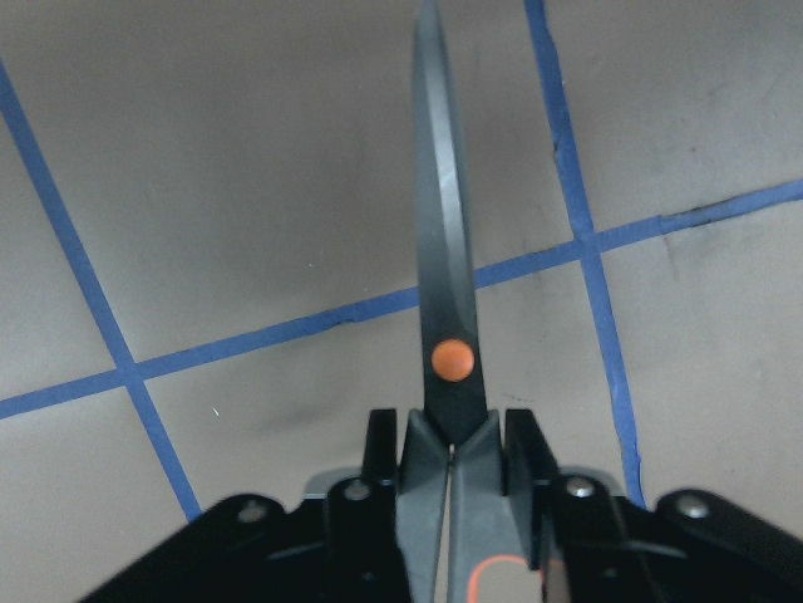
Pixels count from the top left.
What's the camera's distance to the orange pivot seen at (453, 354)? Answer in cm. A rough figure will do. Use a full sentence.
The depth at the orange pivot seen at (453, 354) is 14 centimeters.
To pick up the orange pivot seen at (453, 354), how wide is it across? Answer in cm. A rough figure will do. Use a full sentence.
The width of the orange pivot seen at (453, 354) is 1 centimeter.
